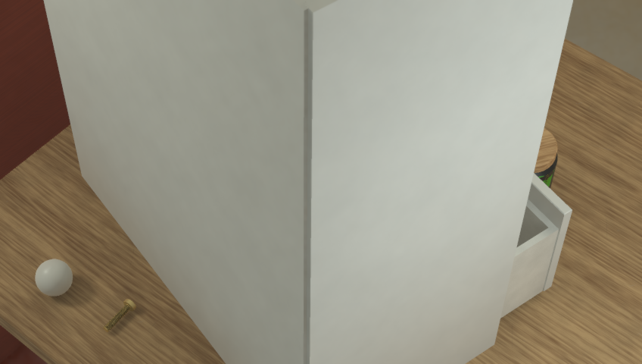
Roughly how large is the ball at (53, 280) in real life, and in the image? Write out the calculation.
Physical size ≈ 4.2 cm
Endpoints: (53, 259), (53, 296)
Apparent size = 296 - 259 = 37 px
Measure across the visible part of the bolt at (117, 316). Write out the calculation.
Physical size ≈ 4.6 cm
Endpoints: (104, 330), (133, 301)
Apparent size = sqrt((133 - 104)^2 + (330 - 301)^2) = 41 px
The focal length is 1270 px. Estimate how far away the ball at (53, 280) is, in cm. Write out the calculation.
Distance from the camera = focal length * physical size / apparent size = 1270 * 4.2 / 37 = 144.2 cm
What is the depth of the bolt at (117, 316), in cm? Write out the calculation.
Distance from the camera = focal length * physical size / apparent size = 1270 * 4.6 / 41 = 142.5 cm
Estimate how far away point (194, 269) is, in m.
1.354
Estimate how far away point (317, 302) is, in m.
1.112
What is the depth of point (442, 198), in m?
1.124
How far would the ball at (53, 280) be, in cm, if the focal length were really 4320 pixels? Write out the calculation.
Distance from the camera = focal length * physical size / apparent size = 4320 * 4.2 / 37 = 490.4 cm
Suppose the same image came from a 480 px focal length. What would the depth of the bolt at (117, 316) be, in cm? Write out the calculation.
Distance from the camera = focal length * physical size / apparent size = 480 * 4.6 / 41 = 53.9 cm
